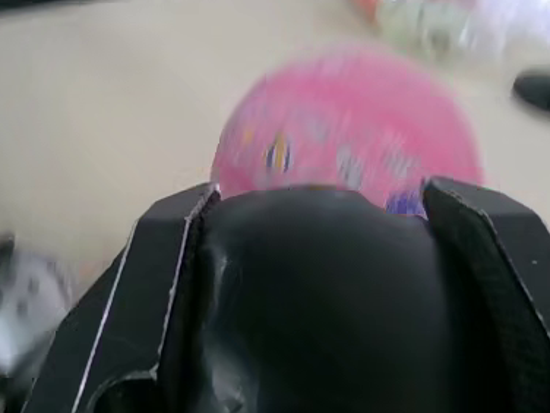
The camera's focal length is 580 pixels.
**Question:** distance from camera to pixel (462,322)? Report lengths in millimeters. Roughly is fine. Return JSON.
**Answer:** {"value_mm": 69}

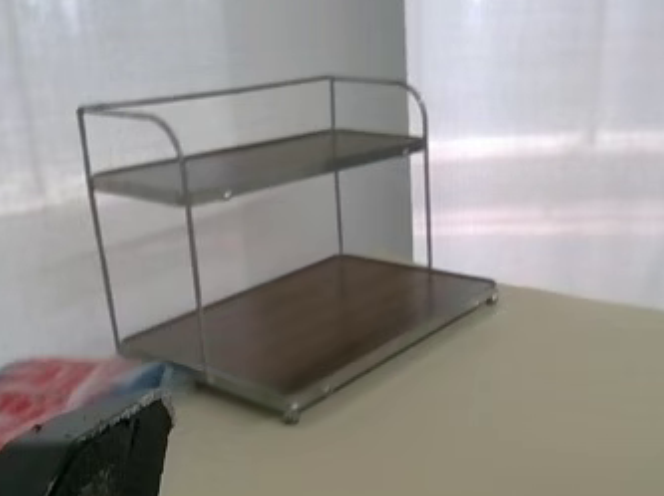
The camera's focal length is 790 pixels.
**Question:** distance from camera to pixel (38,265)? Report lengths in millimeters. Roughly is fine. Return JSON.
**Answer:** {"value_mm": 671}

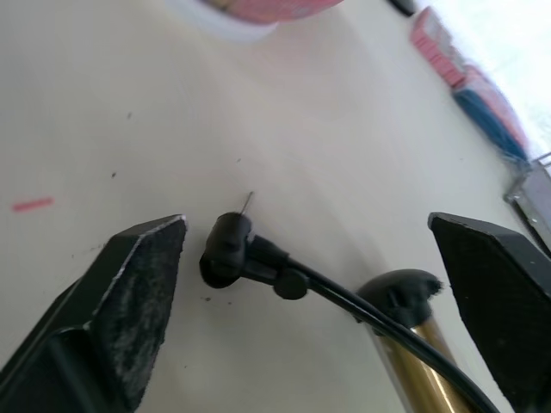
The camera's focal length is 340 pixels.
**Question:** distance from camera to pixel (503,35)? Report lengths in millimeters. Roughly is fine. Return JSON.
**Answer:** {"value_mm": 574}

